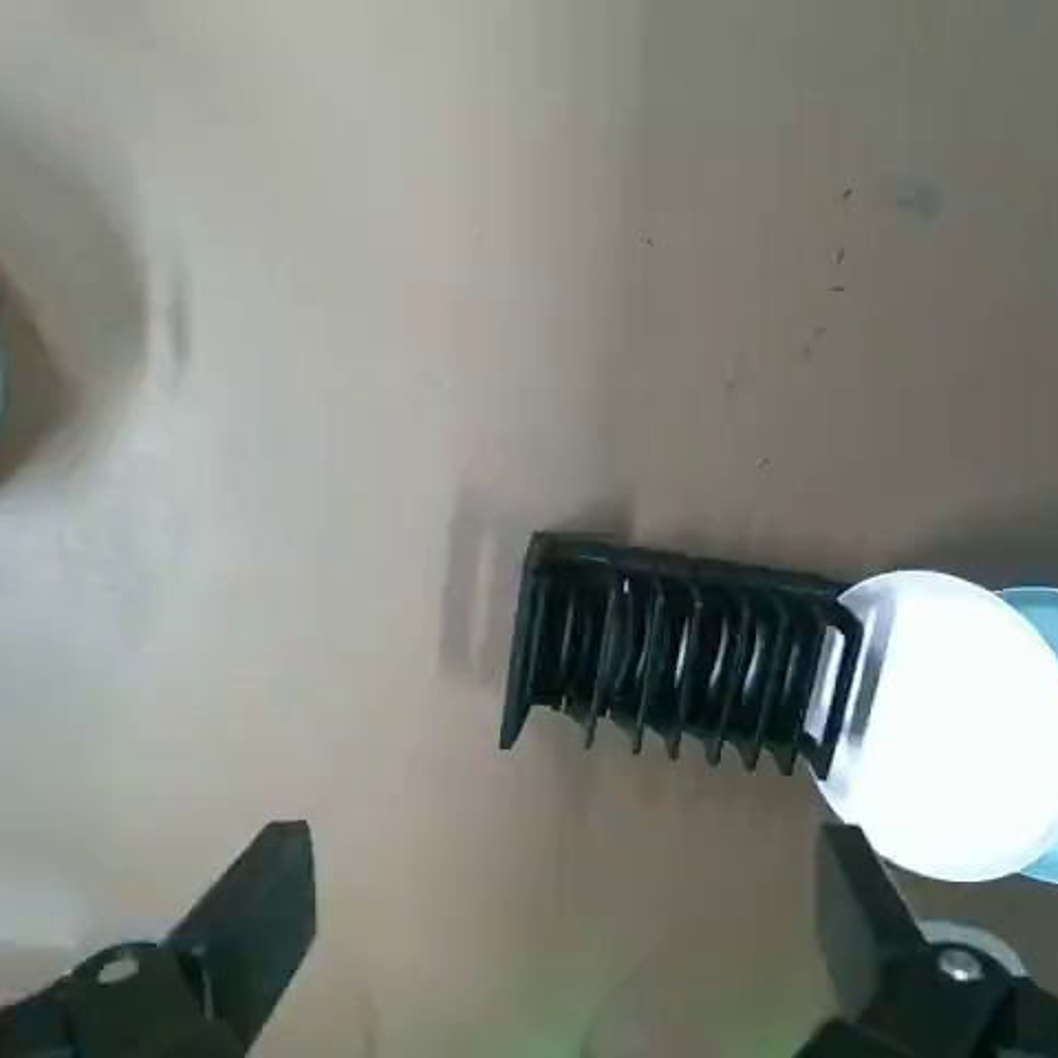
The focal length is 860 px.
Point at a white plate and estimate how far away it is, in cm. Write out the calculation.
Pixel: (959, 759)
Opposite edges: (939, 877), (974, 584)
Span in pixels = √((974 − 939)² + (877 − 584)²) = 295 px
Physical span ≈ 17.9 cm
Depth = focal length × physical span ÷ span in pixels = 860 × 17.9 ÷ 295 = 52.2 cm
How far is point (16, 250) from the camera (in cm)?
52.4
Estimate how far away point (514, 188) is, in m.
0.517
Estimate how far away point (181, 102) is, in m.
0.504
